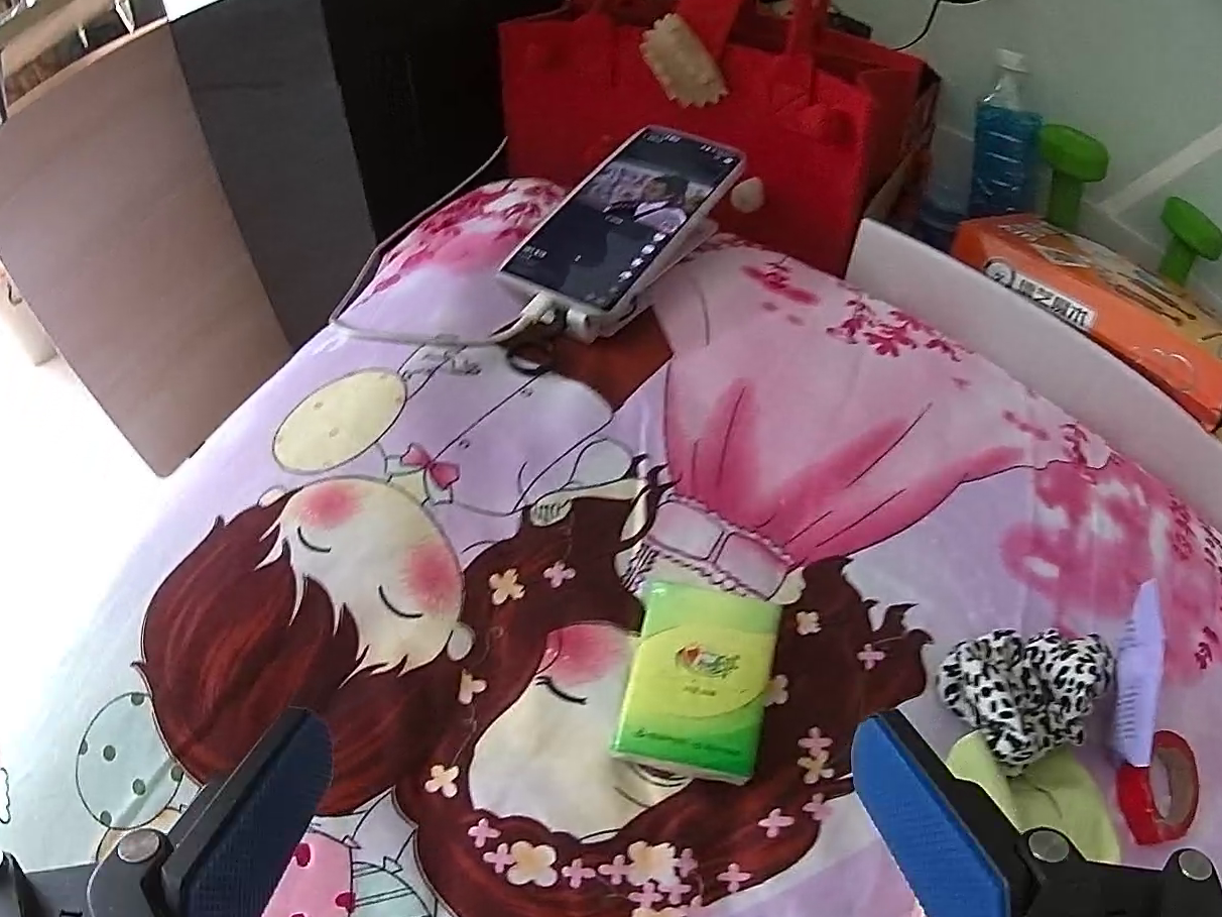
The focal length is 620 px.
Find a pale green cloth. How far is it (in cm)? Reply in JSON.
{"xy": [1055, 812], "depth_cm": 16.4}
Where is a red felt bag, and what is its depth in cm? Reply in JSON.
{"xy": [692, 96], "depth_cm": 34.3}
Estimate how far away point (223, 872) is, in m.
0.065
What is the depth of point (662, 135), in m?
0.339
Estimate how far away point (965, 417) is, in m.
0.287
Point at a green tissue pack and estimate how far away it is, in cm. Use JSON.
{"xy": [697, 681], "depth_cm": 20.1}
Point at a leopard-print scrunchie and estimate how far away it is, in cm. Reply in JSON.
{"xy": [1024, 681], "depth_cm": 19.3}
